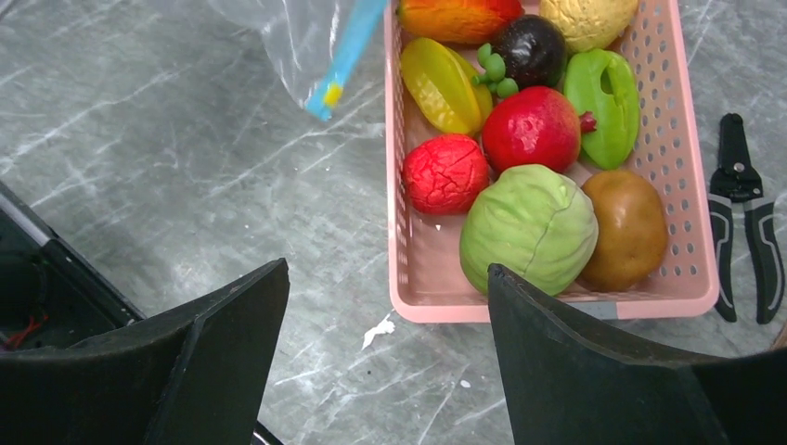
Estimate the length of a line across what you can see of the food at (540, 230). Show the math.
True span ≈ 8.8 cm
Edges: (462, 229), (598, 231)
Span in pixels = √((598 − 462)² + (231 − 229)²) = 136 px
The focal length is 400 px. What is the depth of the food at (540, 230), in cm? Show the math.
Depth = focal length × true span ÷ span in pixels = 400 × 8.8 ÷ 136 = 25.9 cm
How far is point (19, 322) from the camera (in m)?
0.340
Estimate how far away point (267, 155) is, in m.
0.374
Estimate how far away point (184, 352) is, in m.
0.080
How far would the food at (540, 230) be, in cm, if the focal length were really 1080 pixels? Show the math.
Depth = focal length × true span ÷ span in pixels = 1080 × 8.8 ÷ 136 = 69.9 cm
